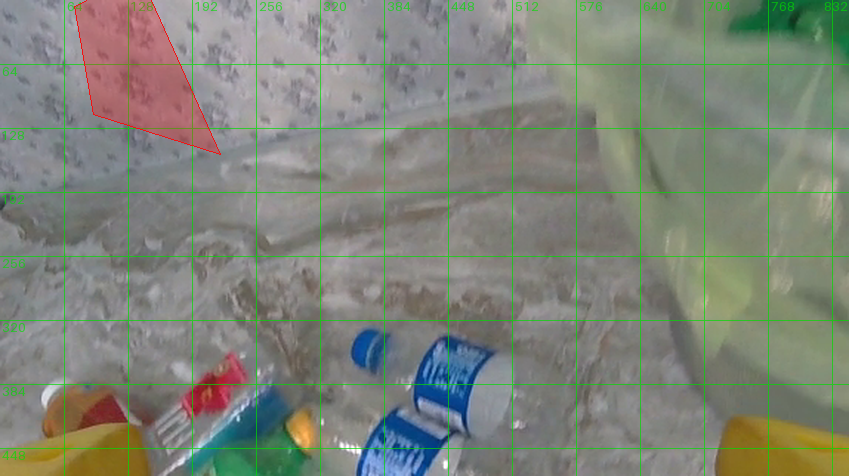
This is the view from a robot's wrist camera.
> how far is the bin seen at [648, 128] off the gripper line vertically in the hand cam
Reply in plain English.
In the end effector frame, the vertical misalignment between the approach axis and the bin seen at [648, 128] is 3.3 centimeters up.
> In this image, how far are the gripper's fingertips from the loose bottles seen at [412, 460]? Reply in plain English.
The loose bottles seen at [412, 460] is located 25.8 centimeters from the end effector's fingertips.
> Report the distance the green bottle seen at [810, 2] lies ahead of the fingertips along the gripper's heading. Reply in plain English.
Counting only the direction the gripper points, the green bottle seen at [810, 2] is ahead of the jaw tips by 21.5 centimeters.
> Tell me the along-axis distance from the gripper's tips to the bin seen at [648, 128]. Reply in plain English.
Only counting the approach direction, the bin seen at [648, 128] is forward of the fingertip plane by 7.6 centimeters.
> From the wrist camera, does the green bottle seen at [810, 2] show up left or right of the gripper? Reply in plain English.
The green bottle seen at [810, 2] is positioned to the gripper's right.
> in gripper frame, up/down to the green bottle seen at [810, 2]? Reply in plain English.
In the gripper's frame, the green bottle seen at [810, 2] sits relative to its pointing line, up or down, at 5.5 centimeters up.
